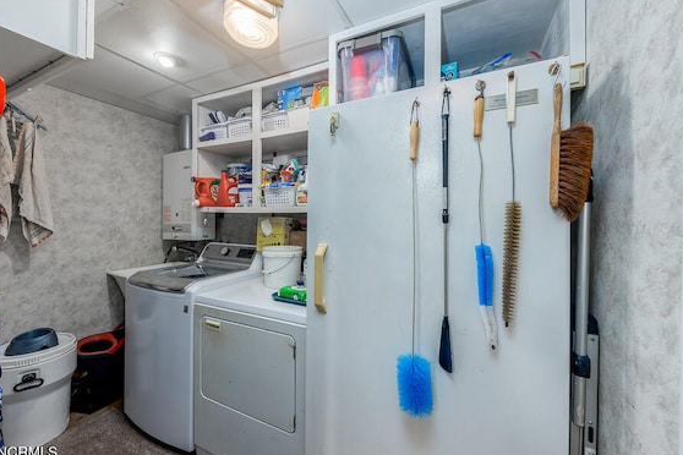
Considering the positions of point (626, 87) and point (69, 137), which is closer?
point (626, 87)

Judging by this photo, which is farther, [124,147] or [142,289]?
[124,147]

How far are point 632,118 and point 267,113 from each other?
1762 mm

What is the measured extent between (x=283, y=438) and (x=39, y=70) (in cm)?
167

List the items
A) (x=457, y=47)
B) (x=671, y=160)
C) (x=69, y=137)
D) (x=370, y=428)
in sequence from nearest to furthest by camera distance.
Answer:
(x=671, y=160) < (x=370, y=428) < (x=457, y=47) < (x=69, y=137)

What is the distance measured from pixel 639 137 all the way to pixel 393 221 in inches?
25.0

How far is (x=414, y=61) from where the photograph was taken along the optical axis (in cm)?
142

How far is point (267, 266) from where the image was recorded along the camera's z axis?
1.75m

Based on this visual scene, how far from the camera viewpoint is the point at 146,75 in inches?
70.0

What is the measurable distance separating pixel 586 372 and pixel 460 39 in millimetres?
1337

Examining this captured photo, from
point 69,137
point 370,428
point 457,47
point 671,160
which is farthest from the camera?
point 69,137

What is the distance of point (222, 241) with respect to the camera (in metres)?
2.57

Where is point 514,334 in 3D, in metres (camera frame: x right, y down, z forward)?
(0.51, 0.31, 0.87)

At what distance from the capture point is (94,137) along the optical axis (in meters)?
2.14

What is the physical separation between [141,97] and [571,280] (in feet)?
9.12

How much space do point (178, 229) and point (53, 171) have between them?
0.88 meters

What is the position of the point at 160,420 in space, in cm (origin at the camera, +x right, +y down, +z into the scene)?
(-102, 108, 164)

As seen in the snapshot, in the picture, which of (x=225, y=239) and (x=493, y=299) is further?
(x=225, y=239)

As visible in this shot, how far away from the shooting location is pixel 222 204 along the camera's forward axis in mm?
2100

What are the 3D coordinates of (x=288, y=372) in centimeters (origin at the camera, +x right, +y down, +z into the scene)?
(-23, 62, 126)

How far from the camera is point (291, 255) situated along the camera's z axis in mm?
1784

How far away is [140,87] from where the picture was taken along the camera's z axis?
1.94m

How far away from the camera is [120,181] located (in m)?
2.31
